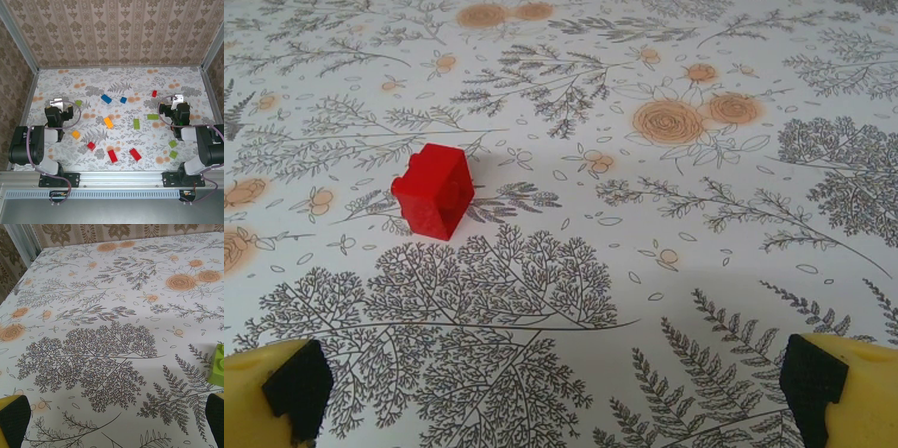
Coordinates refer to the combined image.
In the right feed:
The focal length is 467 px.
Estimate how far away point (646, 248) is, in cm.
21.1
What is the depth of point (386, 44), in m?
0.34
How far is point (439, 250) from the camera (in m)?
0.21
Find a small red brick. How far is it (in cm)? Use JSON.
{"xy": [435, 189], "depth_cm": 19.9}
